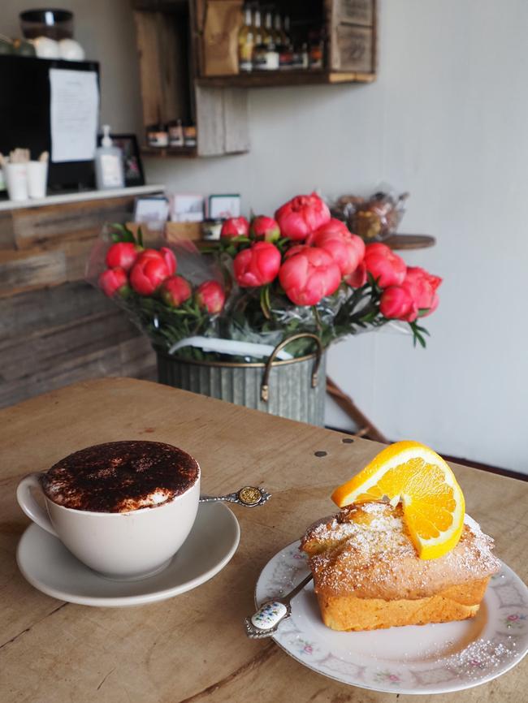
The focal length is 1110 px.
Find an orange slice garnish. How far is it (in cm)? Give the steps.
Pixel: (414, 495)
Edge pixels: (370, 463), (461, 531)
Apparent size = √((461 − 370)² + (531 − 463)²) = 114 px
Real size ≈ 7.8 cm
Distance from the camera = focal length × real size ÷ apparent size = 1110 × 7.8 ÷ 114 = 75.9 cm
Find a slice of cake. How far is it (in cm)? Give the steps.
Pixel: (400, 546)
Edge pixels: (344, 629), (450, 468)
Apparent size = √((450 − 344)² + (629 − 468)²) = 193 px
Real size ≈ 12.6 cm
Distance from the camera = focal length × real size ÷ apparent size = 1110 × 12.6 ÷ 193 = 72.5 cm
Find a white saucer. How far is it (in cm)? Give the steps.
Pixel: (110, 593)
Edge pixels: (24, 577), (235, 549)
Apparent size = √((235 − 24)² + (577 − 549)²) = 213 px
Real size ≈ 14.7 cm
Distance from the camera = focal length × real size ÷ apparent size = 1110 × 14.7 ÷ 213 = 76.6 cm
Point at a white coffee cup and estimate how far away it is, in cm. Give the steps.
Pixel: (115, 531)
Edge pixels: (28, 516), (185, 539)
Apparent size = √((185 − 28)² + (539 − 516)²) = 159 px
Real size ≈ 10.5 cm
Distance from the camera = focal length × real size ÷ apparent size = 1110 × 10.5 ÷ 159 = 73.3 cm
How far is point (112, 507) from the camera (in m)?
0.715
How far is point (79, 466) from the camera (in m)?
0.762
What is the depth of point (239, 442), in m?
1.009
